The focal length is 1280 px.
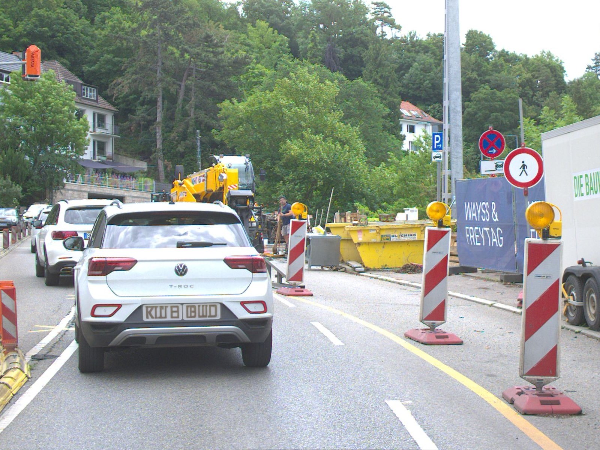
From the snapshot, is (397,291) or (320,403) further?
(397,291)

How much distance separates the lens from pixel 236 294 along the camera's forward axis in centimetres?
1095

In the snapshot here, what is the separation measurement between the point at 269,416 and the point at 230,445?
1.16 metres

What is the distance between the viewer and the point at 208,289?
35.7ft

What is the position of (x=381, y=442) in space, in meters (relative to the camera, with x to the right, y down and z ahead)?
(0.53, 1.40, 8.31)

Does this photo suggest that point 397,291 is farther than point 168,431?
Yes

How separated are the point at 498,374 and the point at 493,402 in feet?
5.51

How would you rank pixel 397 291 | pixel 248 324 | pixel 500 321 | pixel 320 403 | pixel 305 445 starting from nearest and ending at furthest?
pixel 305 445, pixel 320 403, pixel 248 324, pixel 500 321, pixel 397 291

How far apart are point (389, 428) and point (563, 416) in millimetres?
1307

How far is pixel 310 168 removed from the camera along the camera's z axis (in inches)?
2811

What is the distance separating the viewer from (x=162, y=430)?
8868mm

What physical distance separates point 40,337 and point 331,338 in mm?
3475

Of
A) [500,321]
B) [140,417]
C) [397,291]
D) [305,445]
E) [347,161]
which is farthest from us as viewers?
[347,161]

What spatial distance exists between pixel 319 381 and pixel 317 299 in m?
9.13

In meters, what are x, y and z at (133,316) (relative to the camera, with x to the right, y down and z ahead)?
(-1.38, 0.75, 10.66)

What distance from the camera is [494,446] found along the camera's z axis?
325 inches

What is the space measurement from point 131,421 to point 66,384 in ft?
6.82

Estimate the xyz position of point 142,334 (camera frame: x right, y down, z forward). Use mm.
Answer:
(-1310, 905, 10721)

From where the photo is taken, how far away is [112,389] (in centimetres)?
1083

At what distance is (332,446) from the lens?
8.27 metres

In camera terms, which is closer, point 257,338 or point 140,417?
point 140,417

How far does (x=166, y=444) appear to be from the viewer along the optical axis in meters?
8.41

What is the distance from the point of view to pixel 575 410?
9.29m
